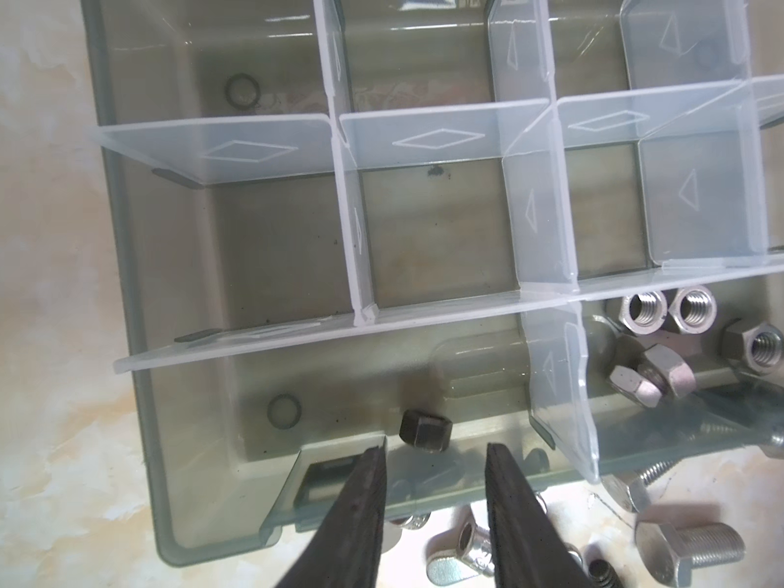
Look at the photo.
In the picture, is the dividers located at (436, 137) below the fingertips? No.
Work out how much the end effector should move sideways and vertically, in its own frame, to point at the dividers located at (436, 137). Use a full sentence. The alignment correction needed for the dividers located at (436, 137) in gripper coordinates is 0.3 cm to the right and 7.8 cm up.
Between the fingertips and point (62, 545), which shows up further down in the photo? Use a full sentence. In the photo, point (62, 545) appears further down.
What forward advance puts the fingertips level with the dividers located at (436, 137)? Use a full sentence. The fingertips would draw level with the dividers located at (436, 137) after a forward move of 7.8 cm.
